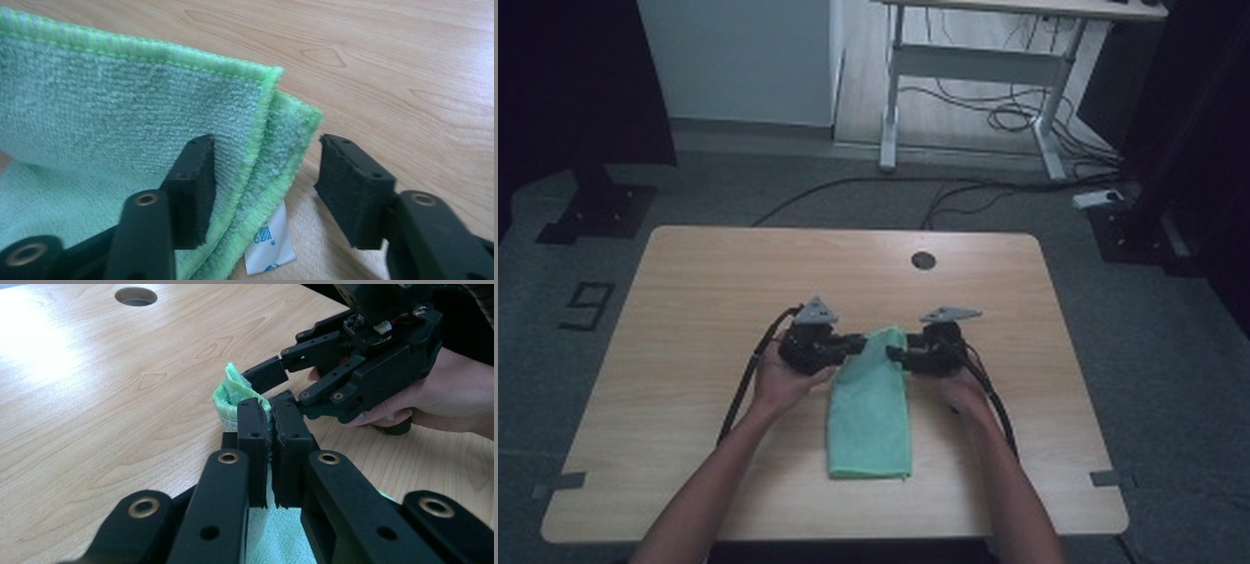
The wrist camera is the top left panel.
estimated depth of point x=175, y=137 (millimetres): 99
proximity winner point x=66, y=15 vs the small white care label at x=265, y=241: small white care label at x=265, y=241
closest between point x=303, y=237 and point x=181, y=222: point x=181, y=222
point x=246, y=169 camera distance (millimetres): 92
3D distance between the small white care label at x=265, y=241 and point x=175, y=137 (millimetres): 54
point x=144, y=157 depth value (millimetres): 102
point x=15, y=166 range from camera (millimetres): 149
